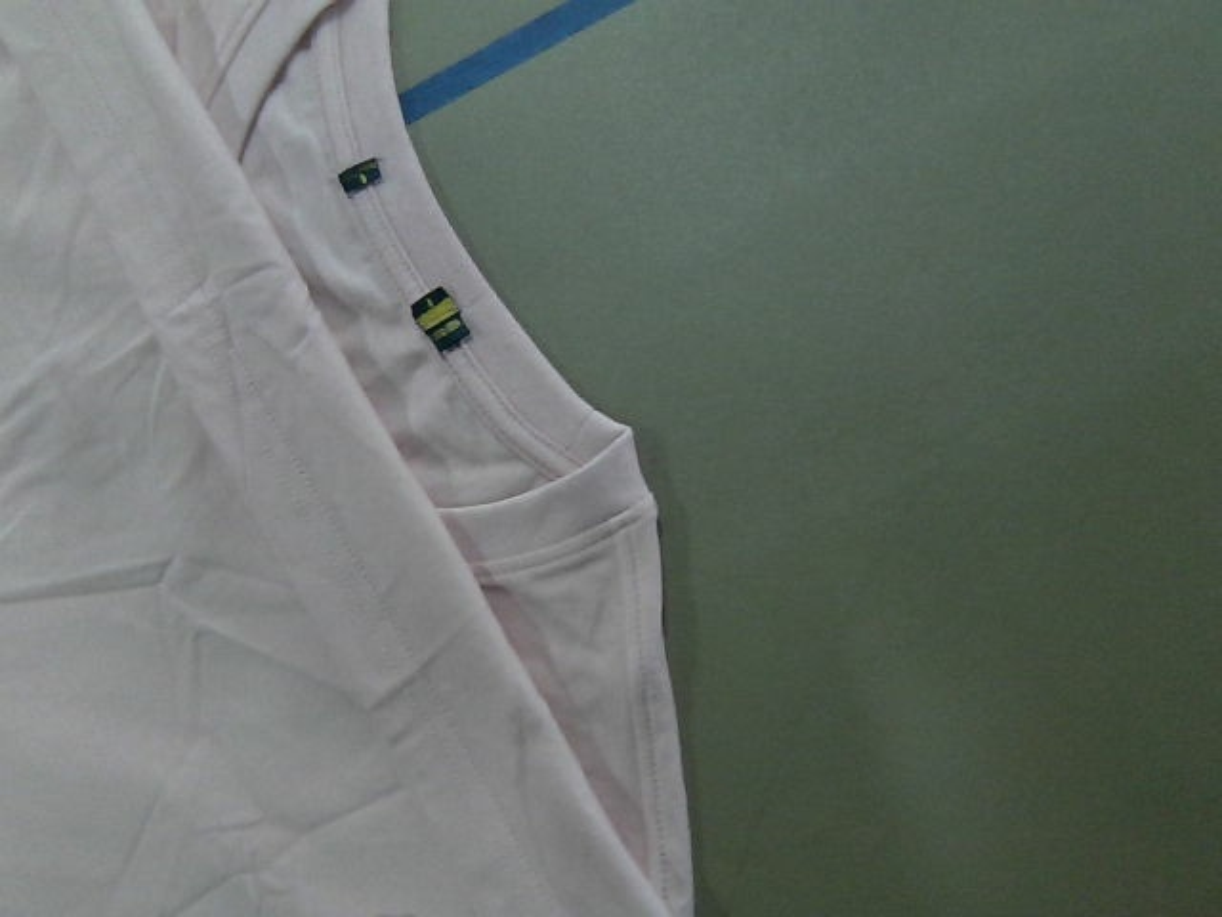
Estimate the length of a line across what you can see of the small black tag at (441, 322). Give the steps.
Actual span ≈ 1.7 cm
Opposite edges: (424, 296), (457, 345)
Apparent span = sqrt((457 - 424)^2 + (345 - 296)^2) = 59 px
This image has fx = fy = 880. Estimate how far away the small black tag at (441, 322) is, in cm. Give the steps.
Distance from the camera = focal length * actual span / apparent span = 880 * 1.7 / 59 = 25.4 cm
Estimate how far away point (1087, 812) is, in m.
0.223
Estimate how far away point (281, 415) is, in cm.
25.8
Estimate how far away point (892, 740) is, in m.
0.231
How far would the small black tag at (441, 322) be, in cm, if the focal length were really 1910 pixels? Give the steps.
Distance from the camera = focal length * actual span / apparent span = 1910 * 1.7 / 59 = 55.0 cm
